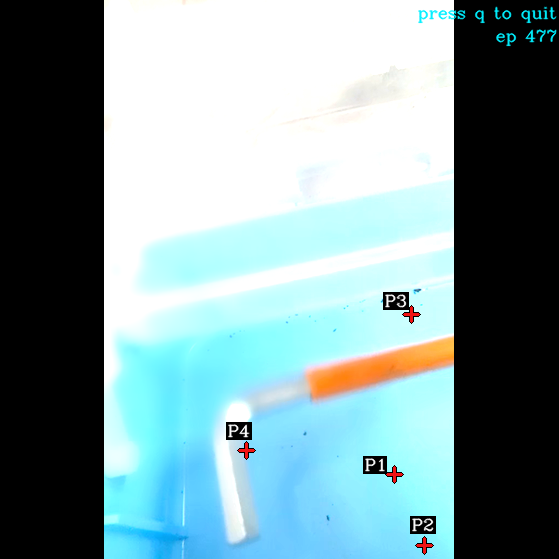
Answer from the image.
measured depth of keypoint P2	136mm
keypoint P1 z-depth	150mm
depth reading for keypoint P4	165mm
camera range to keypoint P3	191mm
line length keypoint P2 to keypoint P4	73mm
